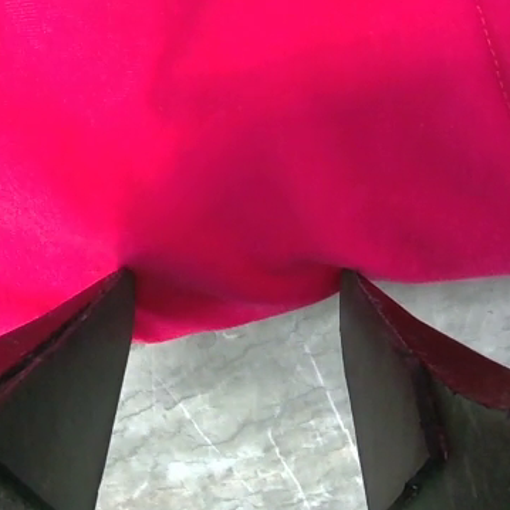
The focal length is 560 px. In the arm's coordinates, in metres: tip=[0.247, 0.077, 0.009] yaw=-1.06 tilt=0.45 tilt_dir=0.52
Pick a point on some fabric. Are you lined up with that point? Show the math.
Fabric: at (235, 90)
Where the gripper would land: (234, 284)
Offset right in the image ≈ 0.001 m
Offset up in the image ≈ 0.051 m
Image right, in the arm's axes = (cos(yaw), sin(yaw)) = (cos(-1.06), sin(-1.06)) = (0.489, -0.872)
Image up, in the arm's axes = (-sin(yaw), cos(yaw)) = (0.872, 0.489)
Move = offset right * image right + offset up * image up = 0.001 * (0.489, -0.872) + 0.051 * (0.872, 0.489) = (0.045, 0.024) m
Target = tip + move = (0.247, 0.077) + (0.045, 0.024) = (0.292, 0.101) m
Length of the move = sqrt(0.045^2 + 0.024^2) = 0.051 m
Lined up (within 0.02 m)? 0.051 >= 0.02, so no
